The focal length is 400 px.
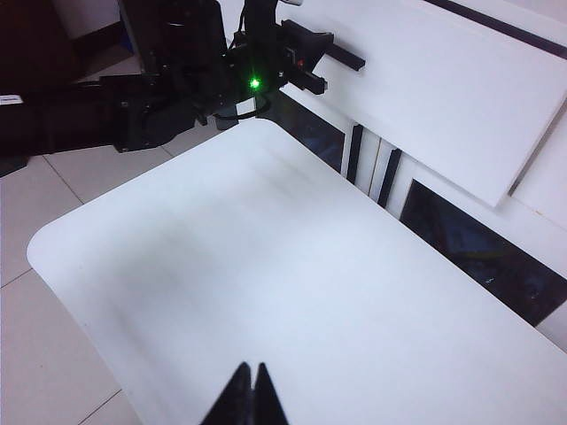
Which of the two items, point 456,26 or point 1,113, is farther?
point 456,26

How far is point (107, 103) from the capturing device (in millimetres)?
376

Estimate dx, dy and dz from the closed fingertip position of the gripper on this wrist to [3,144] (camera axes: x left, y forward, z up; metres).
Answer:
(0.230, 0.242, 0.093)

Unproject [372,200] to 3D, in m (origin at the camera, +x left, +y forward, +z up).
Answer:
(-0.138, 0.662, 0.018)

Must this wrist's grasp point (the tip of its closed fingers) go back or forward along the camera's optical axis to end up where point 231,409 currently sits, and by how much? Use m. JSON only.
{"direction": "back", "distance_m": 0.018}

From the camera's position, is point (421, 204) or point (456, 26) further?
point (421, 204)

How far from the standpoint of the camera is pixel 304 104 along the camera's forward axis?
739mm

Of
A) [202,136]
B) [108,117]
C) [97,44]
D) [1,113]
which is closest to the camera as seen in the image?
[1,113]

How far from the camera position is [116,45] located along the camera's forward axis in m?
2.435

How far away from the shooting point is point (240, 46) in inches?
17.34

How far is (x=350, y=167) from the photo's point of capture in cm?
71.6

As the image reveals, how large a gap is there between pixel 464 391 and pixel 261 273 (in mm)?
295

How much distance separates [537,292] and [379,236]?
22.8 centimetres

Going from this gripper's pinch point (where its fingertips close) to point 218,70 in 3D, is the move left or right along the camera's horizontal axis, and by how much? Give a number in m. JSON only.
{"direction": "left", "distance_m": 0.063}

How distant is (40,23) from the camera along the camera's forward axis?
1.946m

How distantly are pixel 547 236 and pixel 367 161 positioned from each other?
289 millimetres

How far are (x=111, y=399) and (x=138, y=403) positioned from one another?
893mm

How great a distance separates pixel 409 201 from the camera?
0.667 meters

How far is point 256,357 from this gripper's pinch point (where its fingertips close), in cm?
43.9

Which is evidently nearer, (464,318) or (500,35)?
(500,35)

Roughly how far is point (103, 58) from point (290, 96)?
2.039m

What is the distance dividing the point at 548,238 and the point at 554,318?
145 mm

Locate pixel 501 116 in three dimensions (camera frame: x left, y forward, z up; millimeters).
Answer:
(-242, 460, 108)

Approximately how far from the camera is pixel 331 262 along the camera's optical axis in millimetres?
590

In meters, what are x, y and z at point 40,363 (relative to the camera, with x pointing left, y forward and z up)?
(0.790, 1.285, -0.485)

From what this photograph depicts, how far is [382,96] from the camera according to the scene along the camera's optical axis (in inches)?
22.86

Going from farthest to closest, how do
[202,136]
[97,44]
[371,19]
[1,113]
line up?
[97,44], [202,136], [371,19], [1,113]
